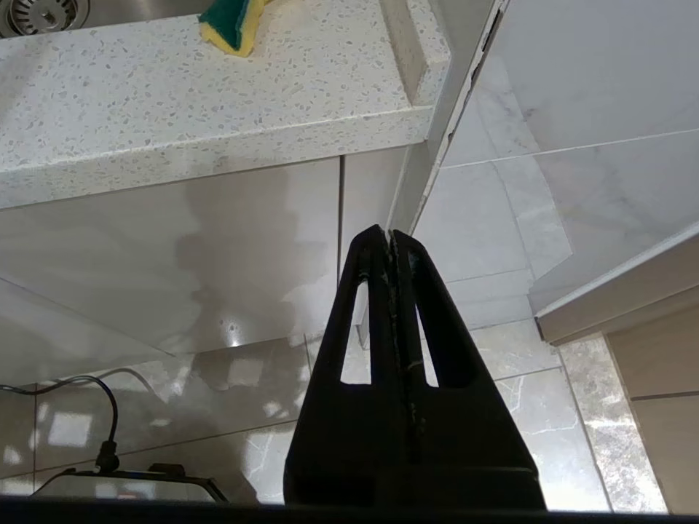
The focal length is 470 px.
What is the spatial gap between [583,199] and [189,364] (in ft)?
2.728

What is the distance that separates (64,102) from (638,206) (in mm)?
516

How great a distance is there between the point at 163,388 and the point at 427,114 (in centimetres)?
89.5

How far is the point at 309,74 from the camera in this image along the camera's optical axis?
0.279 m

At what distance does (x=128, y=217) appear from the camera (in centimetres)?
37.7

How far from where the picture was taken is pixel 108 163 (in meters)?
0.269

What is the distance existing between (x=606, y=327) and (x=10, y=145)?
0.874 meters

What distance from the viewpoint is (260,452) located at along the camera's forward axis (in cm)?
94.4

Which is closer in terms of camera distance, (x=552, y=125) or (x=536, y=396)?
(x=552, y=125)

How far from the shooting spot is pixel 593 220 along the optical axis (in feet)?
1.673

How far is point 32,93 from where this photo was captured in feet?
0.899

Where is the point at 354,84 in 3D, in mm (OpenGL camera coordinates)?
(3, 105, -278)

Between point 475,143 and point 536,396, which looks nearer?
point 475,143

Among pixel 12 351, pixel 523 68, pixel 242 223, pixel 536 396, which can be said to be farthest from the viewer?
pixel 536 396

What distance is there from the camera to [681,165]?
410 millimetres

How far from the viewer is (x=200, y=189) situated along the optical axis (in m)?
0.355

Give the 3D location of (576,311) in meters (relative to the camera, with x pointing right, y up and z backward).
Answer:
(0.414, -0.090, -0.857)
